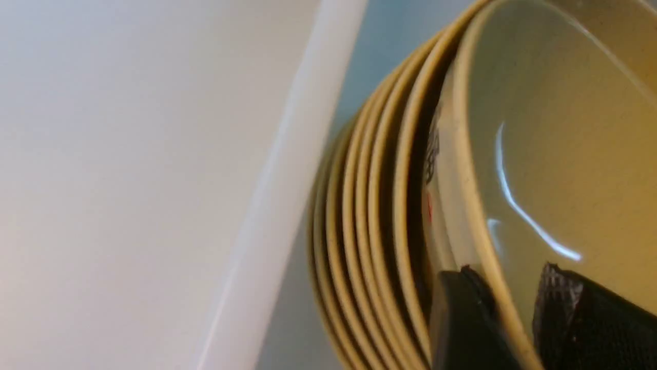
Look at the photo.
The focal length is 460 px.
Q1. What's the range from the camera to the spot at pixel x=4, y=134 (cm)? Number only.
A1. 29.9

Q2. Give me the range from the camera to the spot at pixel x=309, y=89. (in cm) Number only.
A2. 20.3

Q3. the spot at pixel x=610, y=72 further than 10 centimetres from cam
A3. yes

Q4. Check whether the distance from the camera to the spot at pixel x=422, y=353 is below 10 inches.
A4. yes

